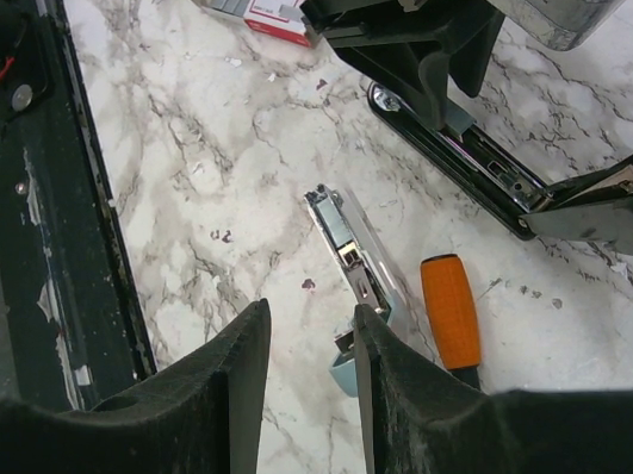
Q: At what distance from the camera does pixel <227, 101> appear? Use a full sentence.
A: The depth of pixel <227, 101> is 39.1 centimeters.
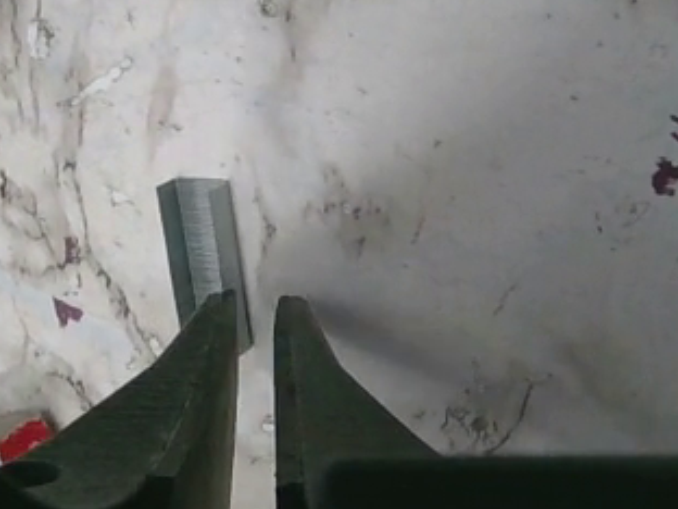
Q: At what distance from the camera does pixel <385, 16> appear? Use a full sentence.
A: The depth of pixel <385, 16> is 12.6 centimeters.
